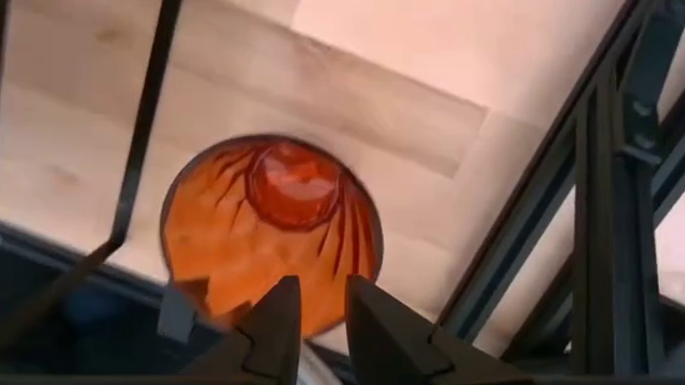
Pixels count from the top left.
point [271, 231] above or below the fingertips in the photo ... above
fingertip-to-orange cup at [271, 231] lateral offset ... 2.2 cm left
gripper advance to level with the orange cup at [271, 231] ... 14.3 cm
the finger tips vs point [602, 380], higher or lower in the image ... higher
